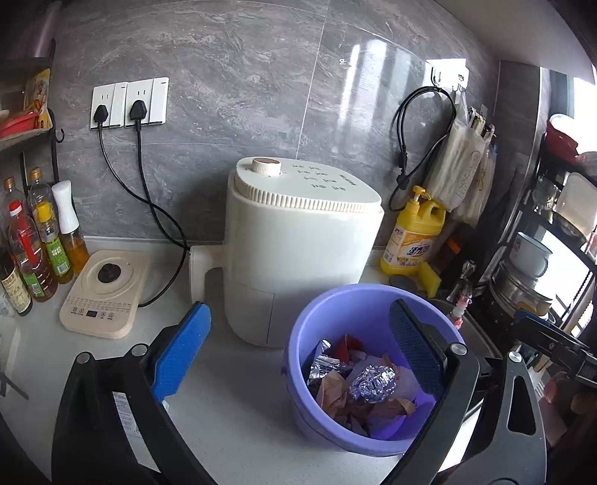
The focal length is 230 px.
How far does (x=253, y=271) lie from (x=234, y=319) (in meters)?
0.12

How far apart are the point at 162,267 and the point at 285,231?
362 millimetres

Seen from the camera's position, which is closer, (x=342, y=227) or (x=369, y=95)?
(x=342, y=227)

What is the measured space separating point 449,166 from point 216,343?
0.60 meters

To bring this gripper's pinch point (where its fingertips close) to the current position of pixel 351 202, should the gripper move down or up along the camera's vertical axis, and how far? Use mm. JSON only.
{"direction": "up", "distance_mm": 75}

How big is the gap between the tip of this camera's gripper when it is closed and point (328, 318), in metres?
0.14

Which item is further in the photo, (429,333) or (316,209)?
(316,209)

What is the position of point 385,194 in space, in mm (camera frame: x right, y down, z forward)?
(212, -107, 517)

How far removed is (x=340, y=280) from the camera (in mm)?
289

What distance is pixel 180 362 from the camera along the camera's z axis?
0.239ft

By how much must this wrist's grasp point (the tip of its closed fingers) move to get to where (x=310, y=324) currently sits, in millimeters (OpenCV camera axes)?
(13, 51, 89)

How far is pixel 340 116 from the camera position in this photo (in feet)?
1.31

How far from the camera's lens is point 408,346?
85 mm

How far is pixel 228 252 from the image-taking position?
28.7 cm

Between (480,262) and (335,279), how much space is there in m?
0.52

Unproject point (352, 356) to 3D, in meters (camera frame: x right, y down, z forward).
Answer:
(0.073, 0.155, 0.270)

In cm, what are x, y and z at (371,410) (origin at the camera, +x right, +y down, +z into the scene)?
(8.1, 18.9, 19.1)

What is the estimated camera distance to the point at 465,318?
1.539ft

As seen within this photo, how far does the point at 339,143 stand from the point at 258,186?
27.5cm

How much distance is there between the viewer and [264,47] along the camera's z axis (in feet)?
0.97

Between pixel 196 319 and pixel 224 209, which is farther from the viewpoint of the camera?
pixel 224 209

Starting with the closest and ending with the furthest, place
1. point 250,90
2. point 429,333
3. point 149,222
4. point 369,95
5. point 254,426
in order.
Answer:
point 429,333 → point 254,426 → point 250,90 → point 369,95 → point 149,222

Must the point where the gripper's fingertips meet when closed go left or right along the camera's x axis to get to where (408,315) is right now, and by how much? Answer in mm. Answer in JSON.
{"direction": "right", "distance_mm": 50}

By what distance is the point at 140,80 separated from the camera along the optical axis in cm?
26.3

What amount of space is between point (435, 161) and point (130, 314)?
71.3 cm

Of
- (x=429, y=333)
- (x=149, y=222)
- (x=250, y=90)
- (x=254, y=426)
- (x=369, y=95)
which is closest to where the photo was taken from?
(x=429, y=333)

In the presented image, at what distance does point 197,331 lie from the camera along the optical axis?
0.09 m
